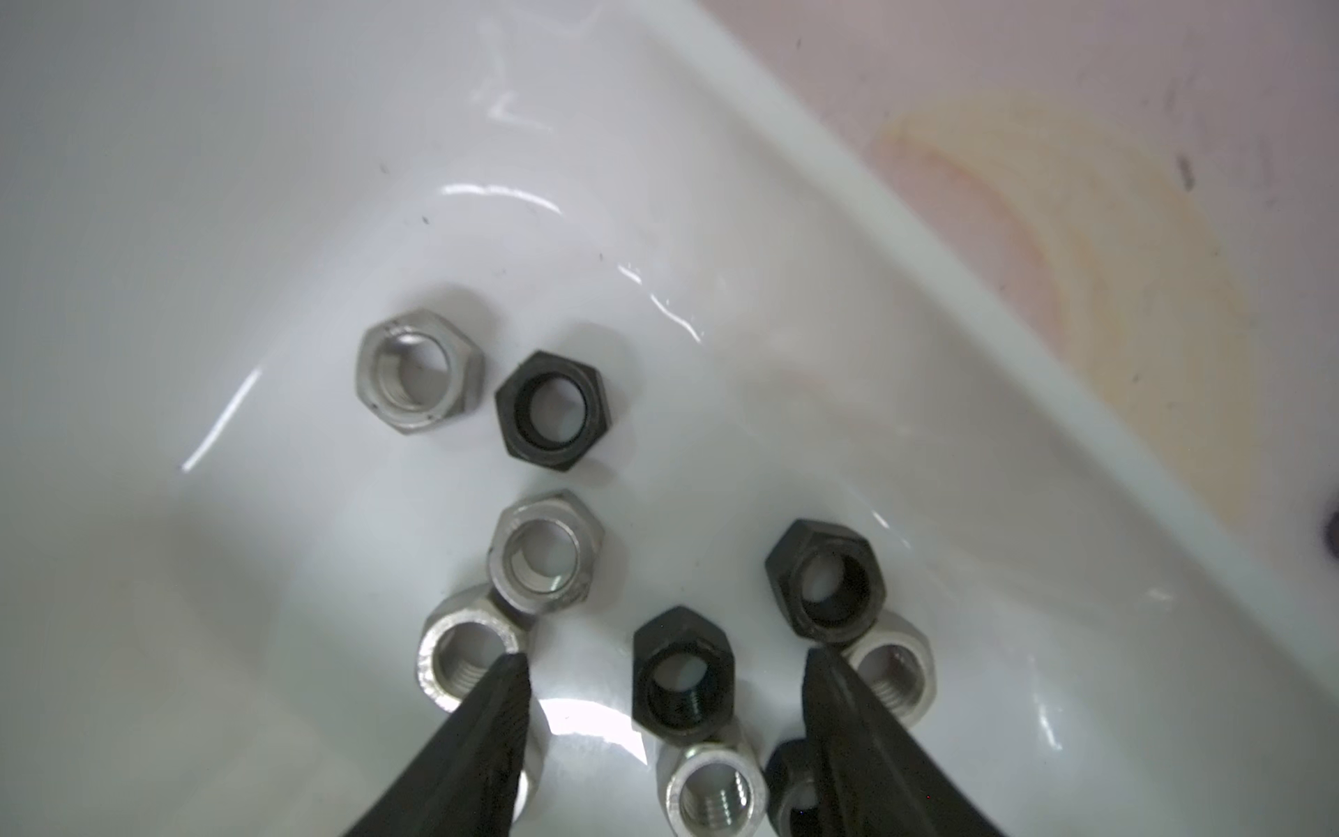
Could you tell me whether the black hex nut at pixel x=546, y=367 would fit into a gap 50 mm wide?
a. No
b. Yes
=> b. Yes
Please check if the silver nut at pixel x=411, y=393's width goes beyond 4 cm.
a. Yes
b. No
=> b. No
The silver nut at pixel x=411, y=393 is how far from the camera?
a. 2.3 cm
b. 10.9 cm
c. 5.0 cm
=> b. 10.9 cm
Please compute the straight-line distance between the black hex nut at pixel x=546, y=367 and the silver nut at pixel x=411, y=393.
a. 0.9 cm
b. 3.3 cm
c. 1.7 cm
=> b. 3.3 cm
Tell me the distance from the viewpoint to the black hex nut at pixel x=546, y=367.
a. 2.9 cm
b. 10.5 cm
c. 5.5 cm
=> b. 10.5 cm
